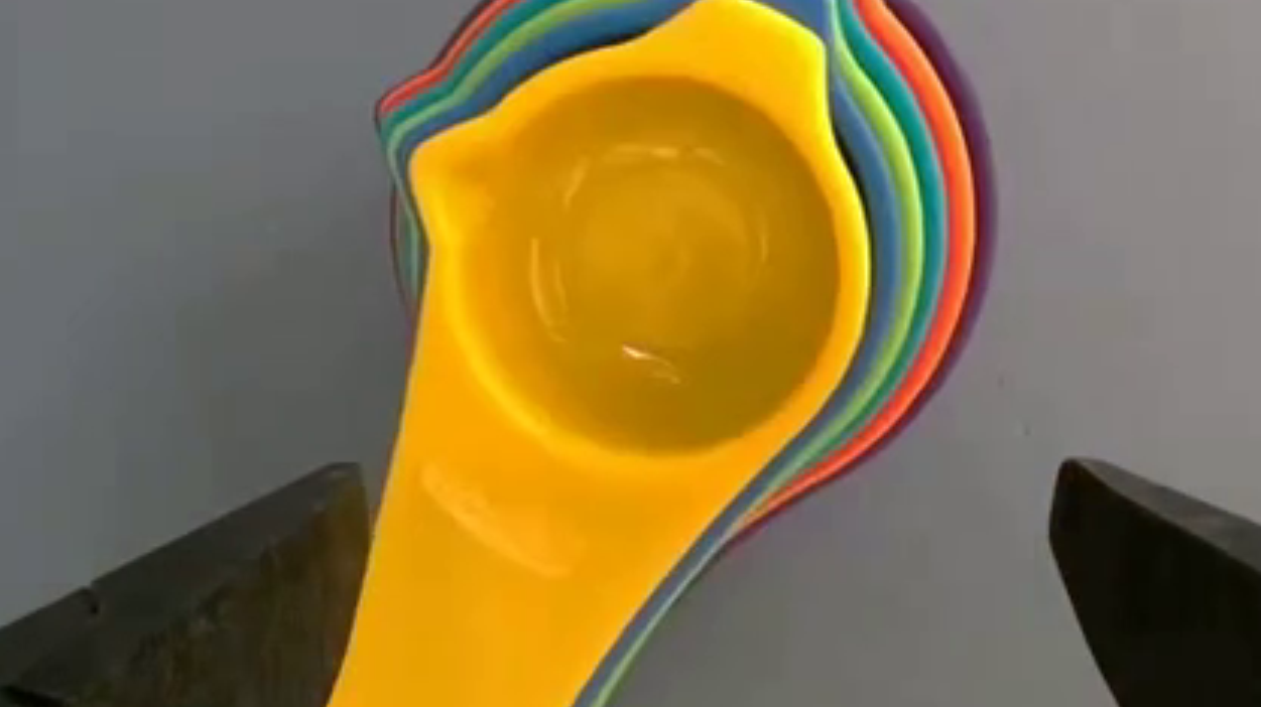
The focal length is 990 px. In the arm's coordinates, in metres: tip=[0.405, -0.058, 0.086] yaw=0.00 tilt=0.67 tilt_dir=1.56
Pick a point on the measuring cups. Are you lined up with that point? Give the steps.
Measuring cups: at (663, 306)
Where the gripper would land if it went straight down: (739, 528)
Gap right in the picture ~ -0.008 m
Gap up in the picture ~ 0.027 m
Picture right, in the arm's axes = (cos(yaw), sin(yaw)) = (cos(0.00), sin(0.00)) = (1.000, 0.000)
Picture up, in the arm's axes = (-sin(yaw), cos(yaw)) = (0.000, 1.000)
Move = gap right * picture right + gap up * picture up = -0.008 * (1.000, 0.000) + 0.027 * (0.000, 1.000) = (-0.008, 0.027) m
Target = tip + move = (0.405, -0.058) + (-0.008, 0.027) = (0.397, -0.031) m
Distance to move = sqrt((-0.008)**2 + 0.027**2) = 0.028 m
Lined up (within 0.02 m)? 0.028 >= 0.02, so no
